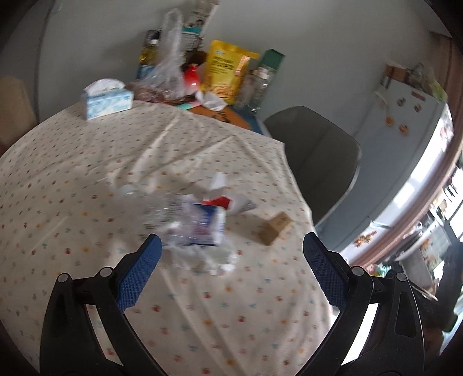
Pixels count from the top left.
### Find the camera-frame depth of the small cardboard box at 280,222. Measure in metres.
Approximately 0.241 metres.

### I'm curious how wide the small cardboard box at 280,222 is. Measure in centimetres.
Approximately 2.5 centimetres.

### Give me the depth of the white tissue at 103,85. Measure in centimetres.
Approximately 32.3 centimetres.

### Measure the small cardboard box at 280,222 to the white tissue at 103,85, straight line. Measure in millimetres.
Approximately 521 millimetres.

